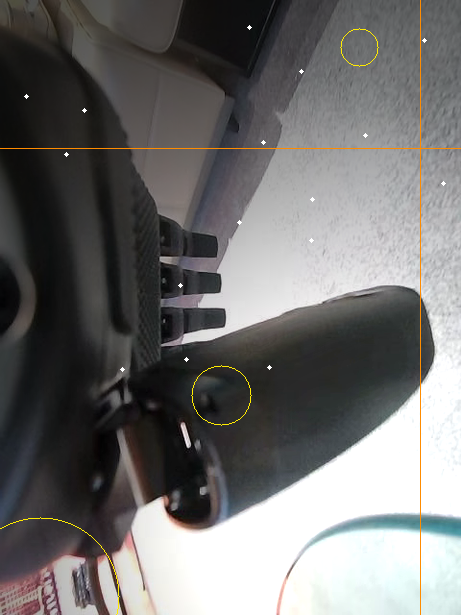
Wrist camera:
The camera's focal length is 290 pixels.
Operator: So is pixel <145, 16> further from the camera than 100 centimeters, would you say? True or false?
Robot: False.
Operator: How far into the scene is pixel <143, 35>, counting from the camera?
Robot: 48.3 centimeters.
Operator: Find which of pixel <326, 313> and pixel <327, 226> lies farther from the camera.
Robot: Pixel <327, 226>.
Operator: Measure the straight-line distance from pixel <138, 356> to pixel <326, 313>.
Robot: 4.5 centimeters.
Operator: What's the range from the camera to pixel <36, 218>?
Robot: 4.0 centimeters.
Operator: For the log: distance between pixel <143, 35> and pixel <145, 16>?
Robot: 2.5 centimeters.
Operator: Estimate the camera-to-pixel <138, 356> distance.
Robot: 6.0 centimeters.
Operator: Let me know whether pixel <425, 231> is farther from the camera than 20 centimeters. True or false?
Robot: True.
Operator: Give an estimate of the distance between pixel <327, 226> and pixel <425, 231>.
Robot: 17.2 centimeters.
